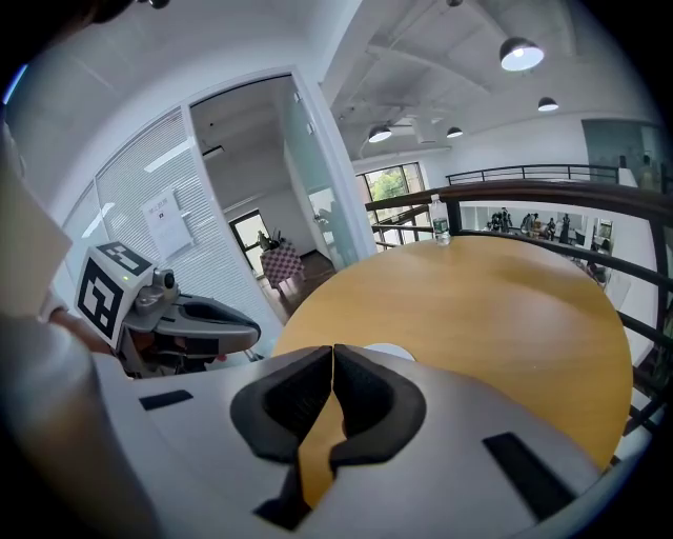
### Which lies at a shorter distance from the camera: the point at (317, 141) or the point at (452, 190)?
The point at (452, 190).

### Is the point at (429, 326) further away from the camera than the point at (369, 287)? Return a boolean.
False

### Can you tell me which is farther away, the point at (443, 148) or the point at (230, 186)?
The point at (443, 148).

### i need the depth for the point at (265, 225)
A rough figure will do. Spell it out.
Three hundred eighty-one centimetres.

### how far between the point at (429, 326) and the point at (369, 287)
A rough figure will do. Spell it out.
Twenty-seven centimetres.

